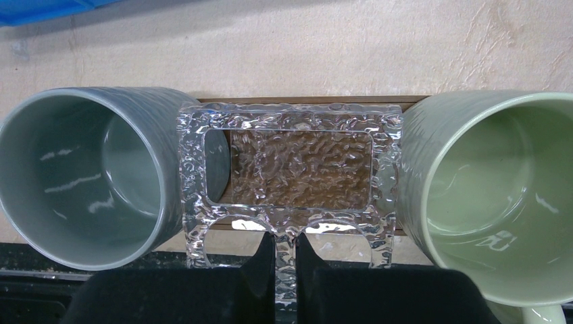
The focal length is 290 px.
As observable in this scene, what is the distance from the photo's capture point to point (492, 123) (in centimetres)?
19.1

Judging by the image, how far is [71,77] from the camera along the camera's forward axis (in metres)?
0.25

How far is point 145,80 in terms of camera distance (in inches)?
9.55

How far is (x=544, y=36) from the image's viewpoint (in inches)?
8.14

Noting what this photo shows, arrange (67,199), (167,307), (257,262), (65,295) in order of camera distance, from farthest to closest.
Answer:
(65,295) → (67,199) → (257,262) → (167,307)

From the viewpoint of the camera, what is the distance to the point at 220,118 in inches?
4.93

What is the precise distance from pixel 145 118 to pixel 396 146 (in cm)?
11.4

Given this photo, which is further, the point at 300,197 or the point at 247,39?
the point at 247,39

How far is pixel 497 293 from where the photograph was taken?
0.13 m

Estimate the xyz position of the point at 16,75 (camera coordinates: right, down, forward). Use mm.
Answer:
(-241, -79, 254)

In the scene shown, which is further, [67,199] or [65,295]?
[65,295]

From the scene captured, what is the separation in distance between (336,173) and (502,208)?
0.479 ft

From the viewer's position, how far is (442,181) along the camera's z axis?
207mm

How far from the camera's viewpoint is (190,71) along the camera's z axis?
0.24 metres

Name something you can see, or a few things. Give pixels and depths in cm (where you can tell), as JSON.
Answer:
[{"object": "tray", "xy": [304, 99]}, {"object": "green mug", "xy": [501, 188], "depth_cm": 19.8}, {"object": "grey mug", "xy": [81, 176], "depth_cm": 19.2}]

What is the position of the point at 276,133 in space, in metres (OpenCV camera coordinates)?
(-0.006, -0.014, 0.127)

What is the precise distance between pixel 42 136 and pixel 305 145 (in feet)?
0.47

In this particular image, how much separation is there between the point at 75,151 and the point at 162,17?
124 mm
